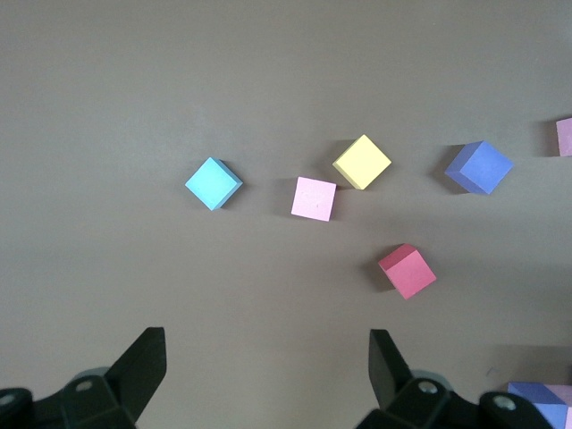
Could you tell me whether the yellow block at 362,163 would fit into a gap 4.3 cm wide?

nope

Would you say the pink block at 315,194 is wider than 3.4 cm?

yep

Would a 3.3 cm slot accommodate the red-pink block at 406,268 widthwise?

nope

